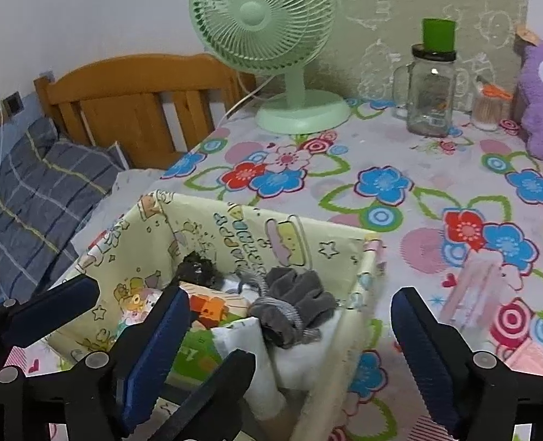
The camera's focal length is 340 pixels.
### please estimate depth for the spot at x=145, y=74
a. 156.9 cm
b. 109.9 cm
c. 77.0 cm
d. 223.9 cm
c.

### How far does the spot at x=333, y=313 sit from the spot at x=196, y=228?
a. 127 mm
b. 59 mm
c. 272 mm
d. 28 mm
a.

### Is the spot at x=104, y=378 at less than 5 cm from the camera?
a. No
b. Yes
a.

